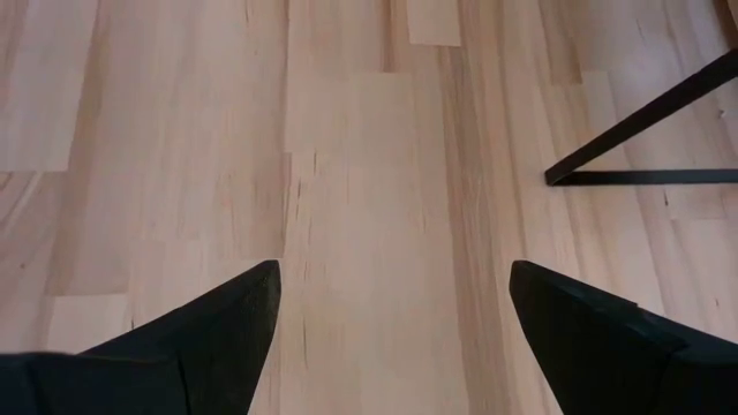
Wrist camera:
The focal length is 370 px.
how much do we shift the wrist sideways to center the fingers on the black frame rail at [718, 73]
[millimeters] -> right: 129 millimeters
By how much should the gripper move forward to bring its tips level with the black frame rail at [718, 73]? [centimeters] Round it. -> approx. 6 centimeters
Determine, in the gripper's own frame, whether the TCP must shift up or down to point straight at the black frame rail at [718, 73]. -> up
